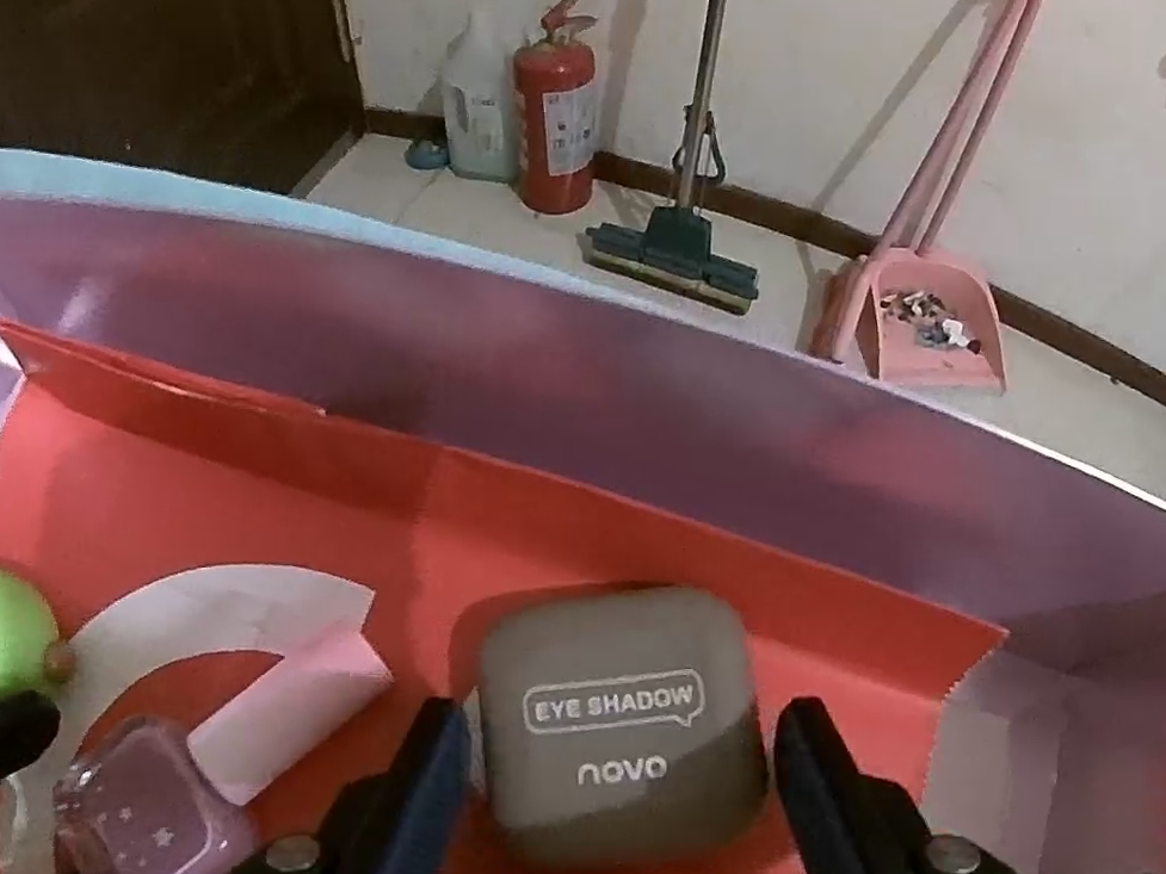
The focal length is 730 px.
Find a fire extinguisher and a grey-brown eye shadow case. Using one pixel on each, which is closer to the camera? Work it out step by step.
Fire extinguisher: at (553, 113), depth: about 99.4 cm
Grey-brown eye shadow case: at (618, 723), depth: about 11.8 cm
Compare the depths: 11.8 < 99.4
Closer to the camera: grey-brown eye shadow case
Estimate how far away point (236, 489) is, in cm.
15.2
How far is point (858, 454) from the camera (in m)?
0.106
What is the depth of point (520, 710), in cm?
11.9
